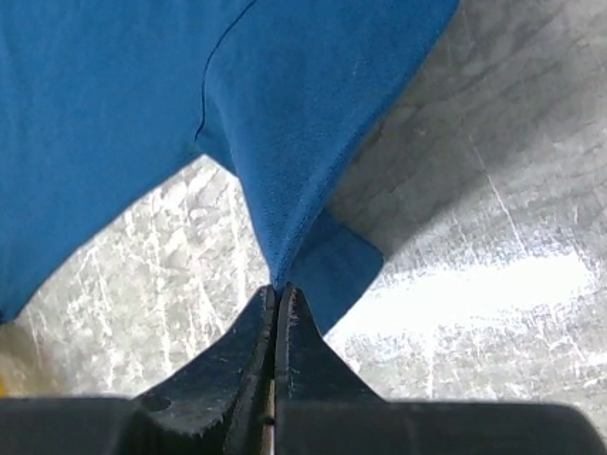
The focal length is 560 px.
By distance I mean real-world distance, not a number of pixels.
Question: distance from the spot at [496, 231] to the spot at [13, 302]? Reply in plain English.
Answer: That's roughly 480 millimetres.

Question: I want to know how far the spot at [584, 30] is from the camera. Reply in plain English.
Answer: About 211 millimetres.

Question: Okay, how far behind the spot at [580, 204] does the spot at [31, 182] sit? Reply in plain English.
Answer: by 242 millimetres

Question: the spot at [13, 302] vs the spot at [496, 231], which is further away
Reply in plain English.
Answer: That would be the spot at [13, 302].

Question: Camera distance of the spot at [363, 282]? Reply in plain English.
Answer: The depth is 290 millimetres.

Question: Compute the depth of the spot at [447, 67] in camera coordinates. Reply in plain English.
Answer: 245 millimetres.

